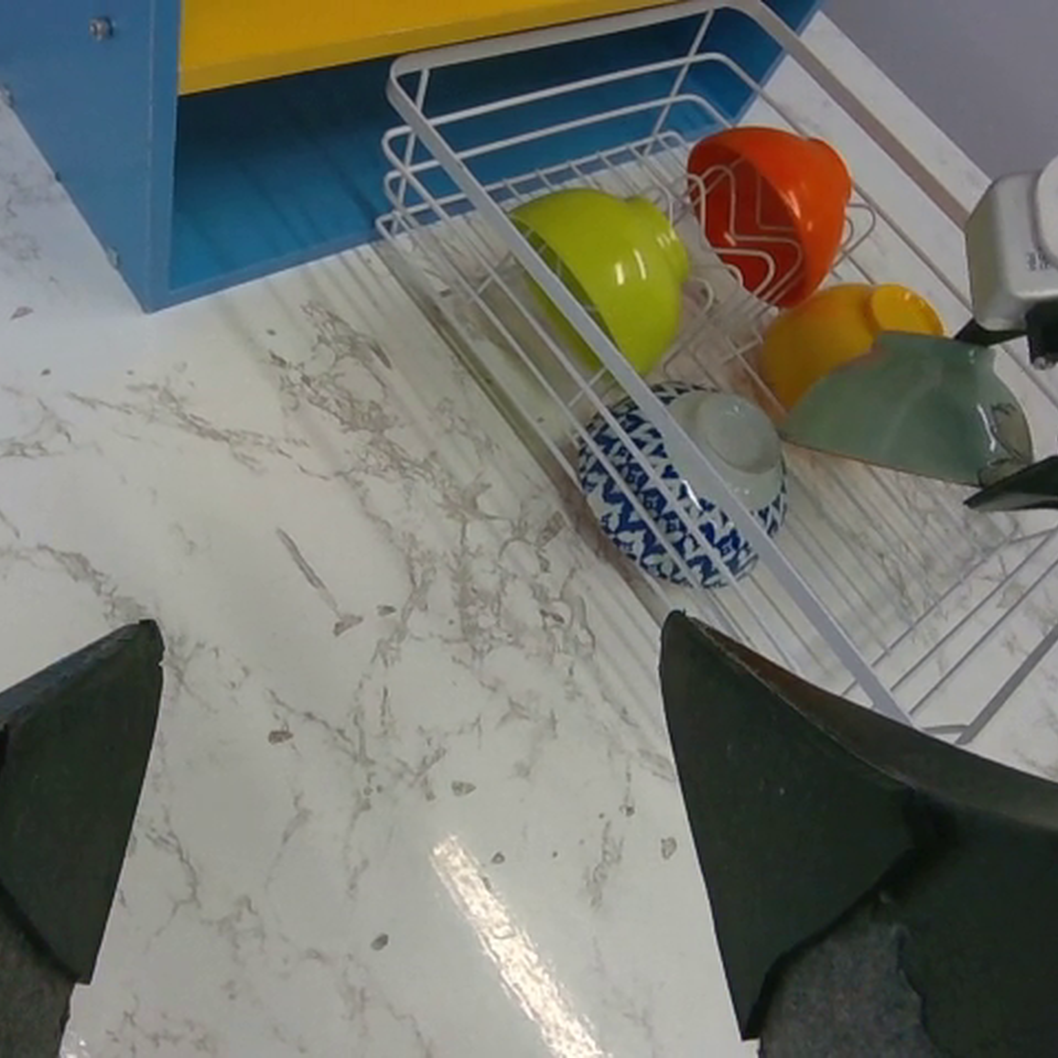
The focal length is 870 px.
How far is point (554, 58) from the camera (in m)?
0.643
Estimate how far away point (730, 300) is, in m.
0.594
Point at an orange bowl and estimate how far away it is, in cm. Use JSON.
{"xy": [770, 188], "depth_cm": 46.3}
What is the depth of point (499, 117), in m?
0.593
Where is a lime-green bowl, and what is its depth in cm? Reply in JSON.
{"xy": [613, 247], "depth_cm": 40.7}
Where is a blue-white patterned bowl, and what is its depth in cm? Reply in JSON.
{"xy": [730, 430], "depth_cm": 42.4}
